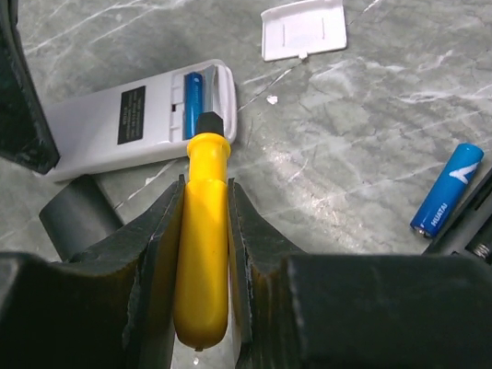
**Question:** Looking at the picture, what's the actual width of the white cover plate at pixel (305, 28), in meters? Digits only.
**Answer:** 0.050

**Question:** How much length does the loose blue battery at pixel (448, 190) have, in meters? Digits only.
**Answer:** 0.044

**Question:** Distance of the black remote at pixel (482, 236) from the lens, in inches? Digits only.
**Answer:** 5.3

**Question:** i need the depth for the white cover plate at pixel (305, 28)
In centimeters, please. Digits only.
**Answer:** 21.7

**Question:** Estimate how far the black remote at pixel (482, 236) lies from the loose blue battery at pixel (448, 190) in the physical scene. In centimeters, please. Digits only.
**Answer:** 2.0

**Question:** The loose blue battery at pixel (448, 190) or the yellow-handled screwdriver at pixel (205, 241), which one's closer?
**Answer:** yellow-handled screwdriver

